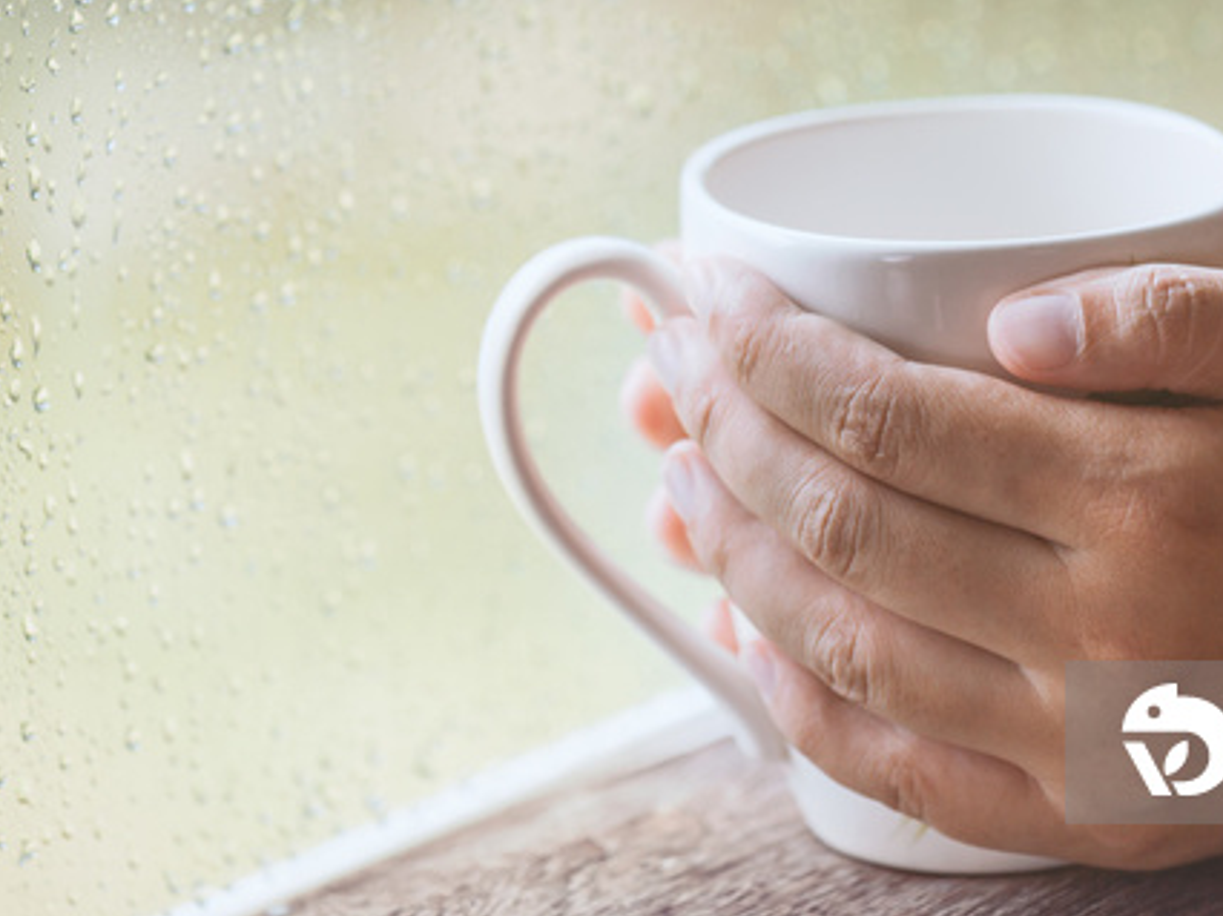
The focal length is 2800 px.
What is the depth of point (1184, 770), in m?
0.447
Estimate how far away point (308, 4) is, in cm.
47.9
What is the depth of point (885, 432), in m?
0.423
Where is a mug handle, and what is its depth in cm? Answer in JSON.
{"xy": [538, 492], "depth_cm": 45.7}
